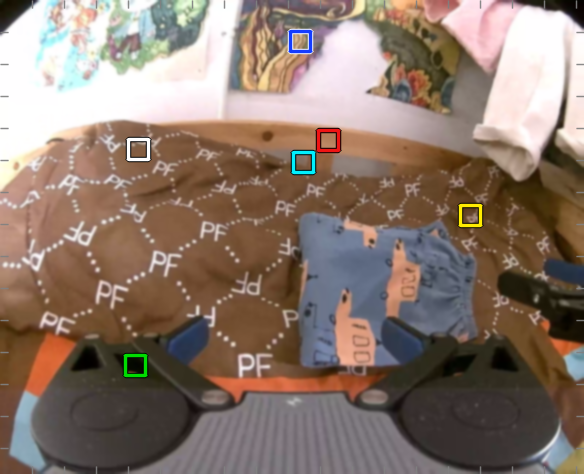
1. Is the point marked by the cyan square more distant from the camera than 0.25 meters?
Yes
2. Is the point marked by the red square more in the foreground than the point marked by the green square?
No
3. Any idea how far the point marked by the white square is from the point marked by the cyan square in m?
About 0.302 meters
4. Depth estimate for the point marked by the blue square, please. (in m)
About 0.429 meters
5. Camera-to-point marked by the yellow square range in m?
About 0.412 meters
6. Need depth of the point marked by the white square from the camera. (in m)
About 0.331 meters
